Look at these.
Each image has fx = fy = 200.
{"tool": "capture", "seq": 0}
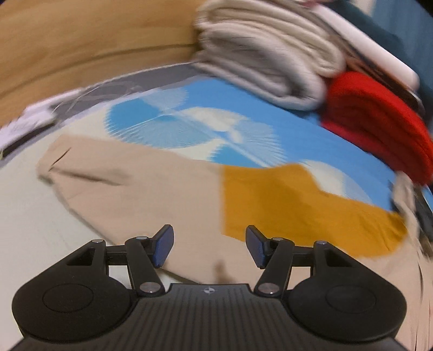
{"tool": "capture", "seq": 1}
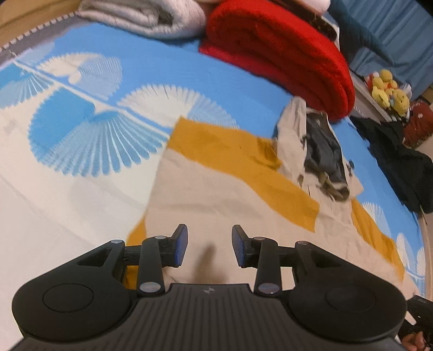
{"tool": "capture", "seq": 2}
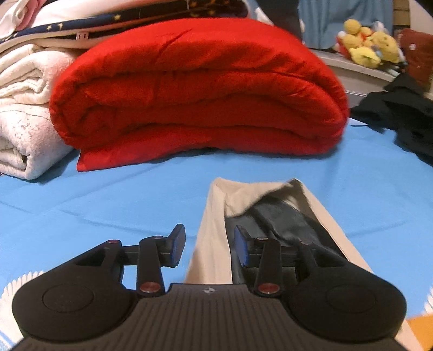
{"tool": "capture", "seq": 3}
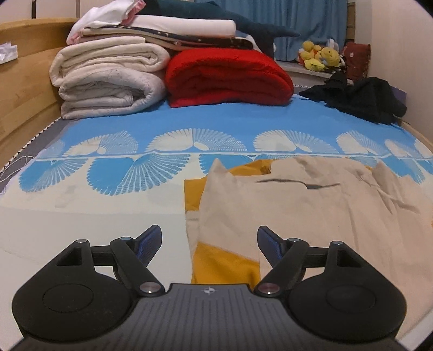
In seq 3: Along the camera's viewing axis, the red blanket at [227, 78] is 76 cm out.
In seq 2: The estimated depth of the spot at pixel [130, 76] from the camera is 24 cm.
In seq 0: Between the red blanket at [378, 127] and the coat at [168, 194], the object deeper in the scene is the red blanket.
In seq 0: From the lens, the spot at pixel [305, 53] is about 55 cm away.
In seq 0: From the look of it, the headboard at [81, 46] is 41 cm from the camera.
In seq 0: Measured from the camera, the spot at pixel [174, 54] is 73 cm away.
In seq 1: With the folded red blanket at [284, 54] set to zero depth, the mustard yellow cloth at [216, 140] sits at -16 cm.
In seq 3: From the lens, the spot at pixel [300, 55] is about 127 cm away.
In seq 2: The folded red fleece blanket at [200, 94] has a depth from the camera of 27 cm.
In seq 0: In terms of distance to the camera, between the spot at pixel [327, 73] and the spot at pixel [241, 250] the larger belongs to the spot at pixel [327, 73].
